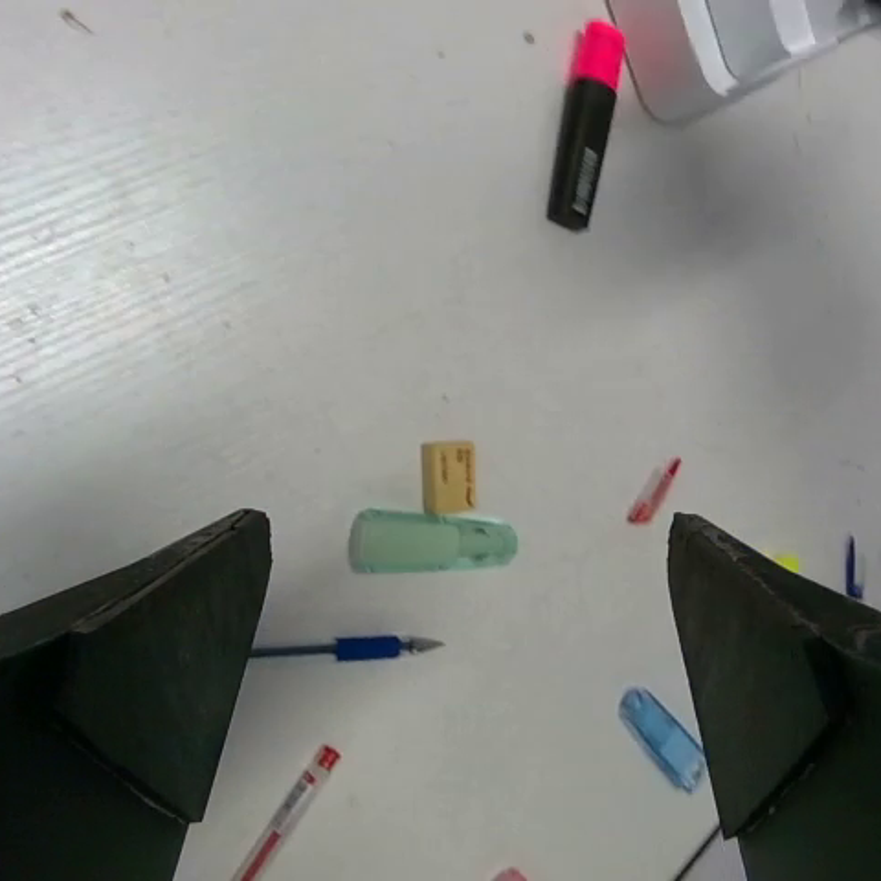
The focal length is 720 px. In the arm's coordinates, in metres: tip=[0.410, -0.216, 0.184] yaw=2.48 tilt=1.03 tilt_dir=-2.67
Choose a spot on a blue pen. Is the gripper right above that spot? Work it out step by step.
Blue pen: pixel (351, 646)
Going straight down, the gripper lands at: (236, 490)
Gap right in the image ≈ 0.049 m
Gap up in the image ≈ -0.070 m
Image right, in the arm's axes = (cos(yaw), sin(yaw)) = (cos(2.48), sin(2.48)) = (-0.789, 0.614)
Image up, in the arm's axes = (-sin(yaw), cos(yaw)) = (-0.614, -0.789)
Move = gap right * image right + gap up * image up = 0.049 * (-0.789, 0.614) + (-0.070) * (-0.614, -0.789) = (0.004, 0.085) m
Target = tip + move = (0.410, -0.216) + (0.004, 0.085) = (0.414, -0.131) m
Length of the move = sqrt(0.004^2 + 0.085^2) = 0.085 m
Lined up (within 0.02 m)? 0.085 >= 0.02, so no
